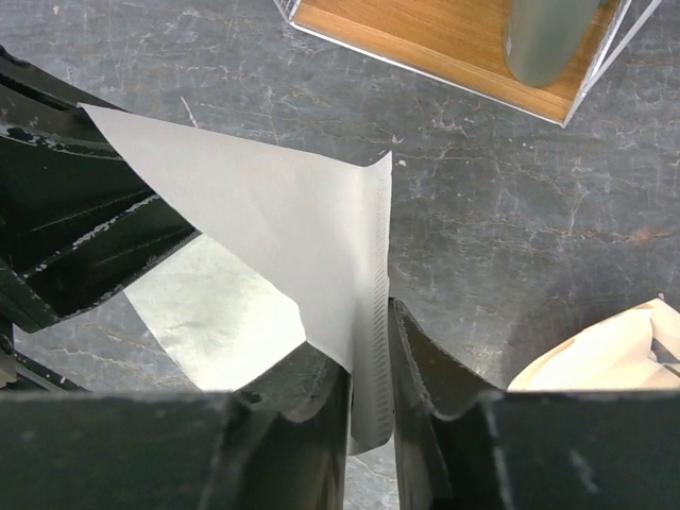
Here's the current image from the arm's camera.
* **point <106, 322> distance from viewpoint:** 51.6 cm.
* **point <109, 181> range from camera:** 13.7 cm.
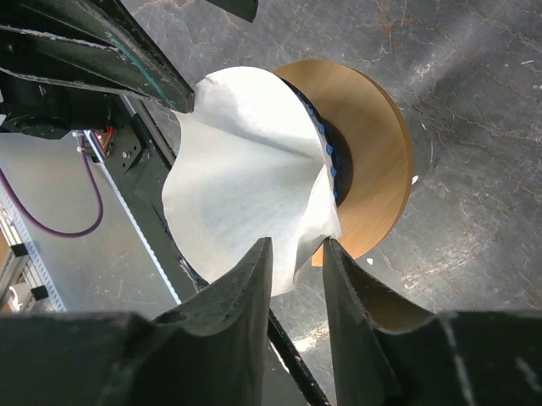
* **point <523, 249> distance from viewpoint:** 27.3 cm.
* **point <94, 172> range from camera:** 62.7 cm.
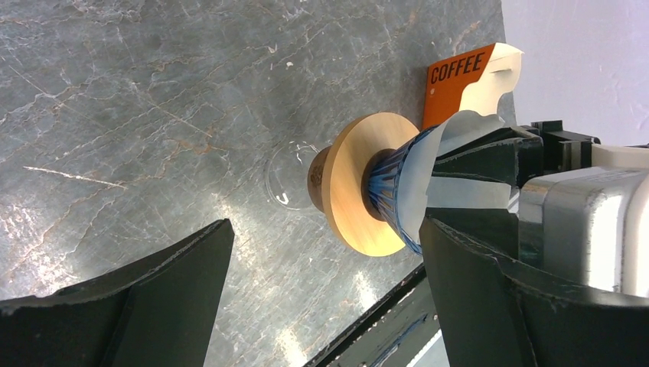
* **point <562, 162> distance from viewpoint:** 13.8 cm.
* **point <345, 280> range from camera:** 45.1 cm.
